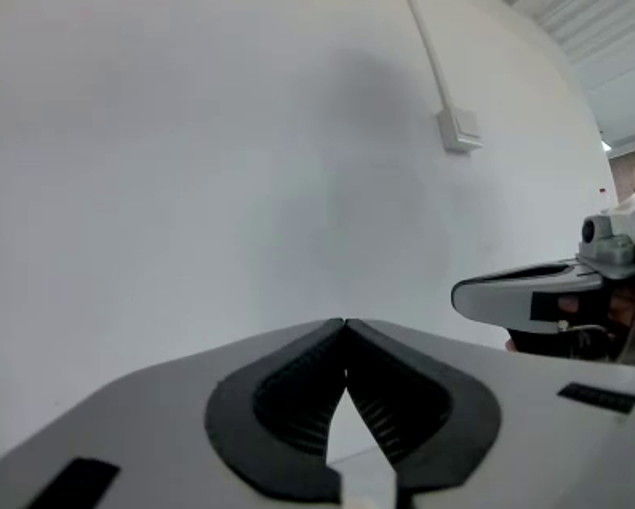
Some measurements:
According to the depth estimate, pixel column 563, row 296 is 7.8 inches from the camera.
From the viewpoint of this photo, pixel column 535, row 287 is 8.8 inches away.
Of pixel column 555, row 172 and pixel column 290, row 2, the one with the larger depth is pixel column 555, row 172.
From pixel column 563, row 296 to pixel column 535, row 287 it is 1.4 inches.
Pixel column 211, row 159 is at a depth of 12.1 inches.
